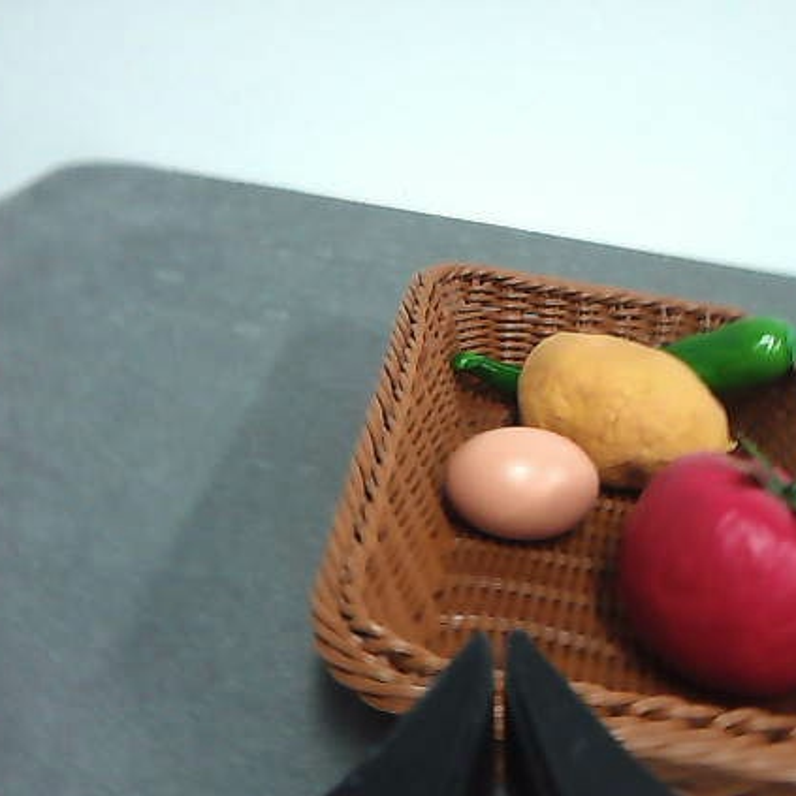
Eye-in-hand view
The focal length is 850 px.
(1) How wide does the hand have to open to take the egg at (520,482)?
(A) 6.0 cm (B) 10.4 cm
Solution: (A) 6.0 cm
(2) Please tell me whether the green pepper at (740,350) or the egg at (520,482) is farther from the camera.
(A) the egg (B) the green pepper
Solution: (B) the green pepper
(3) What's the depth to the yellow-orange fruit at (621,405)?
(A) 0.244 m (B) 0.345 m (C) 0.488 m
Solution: (B) 0.345 m
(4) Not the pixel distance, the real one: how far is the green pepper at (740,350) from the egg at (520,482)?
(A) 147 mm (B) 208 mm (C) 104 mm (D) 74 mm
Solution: (A) 147 mm
